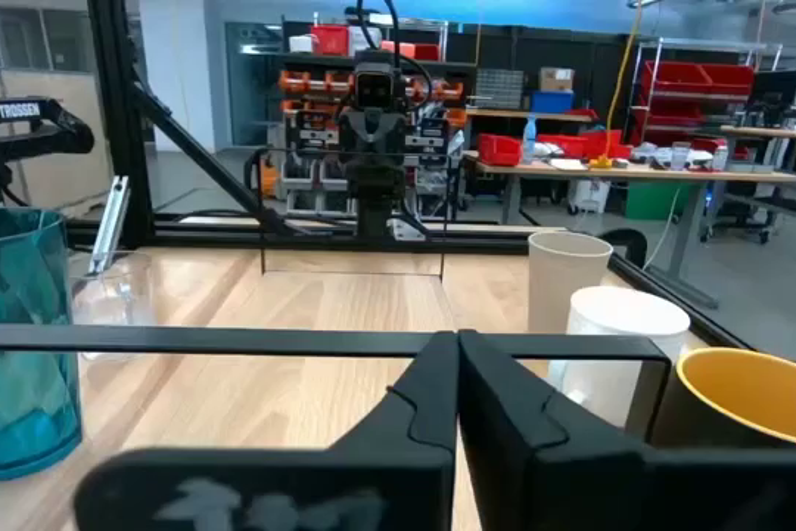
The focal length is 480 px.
Input: Which way could the beige cup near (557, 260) slide in the image and risk hitting the dark mug, right or left?
Output: Right.
Input: To push the beige cup closer to the dark mug, which way in the camera image should the gripper shove it, left or right?
Output: Right.
Input: If the rule is 'grab the beige cup unless it is farther from the camera than the dark mug', should the beige cup be grabbed?
Output: No.
